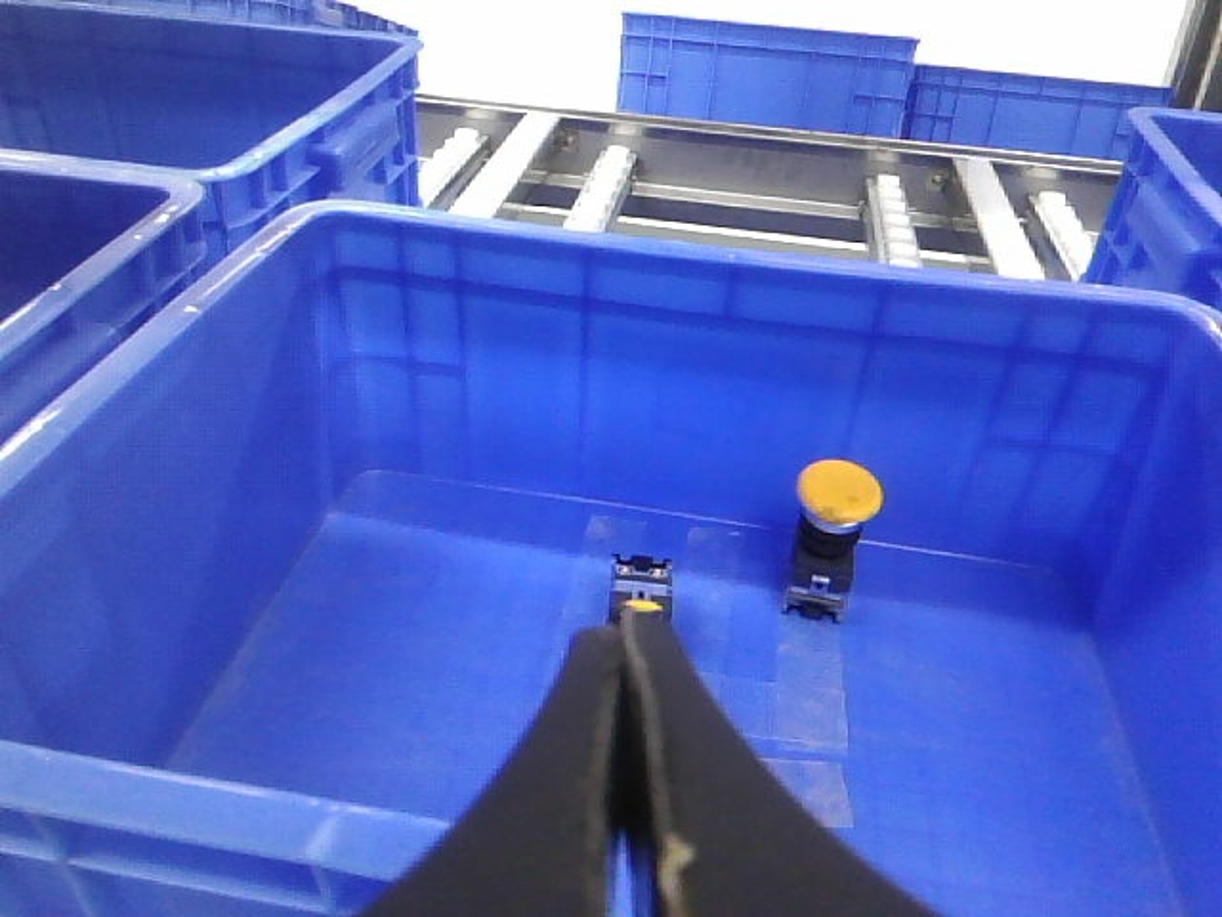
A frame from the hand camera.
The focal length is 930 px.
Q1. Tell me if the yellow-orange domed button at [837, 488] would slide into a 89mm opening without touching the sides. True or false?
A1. True

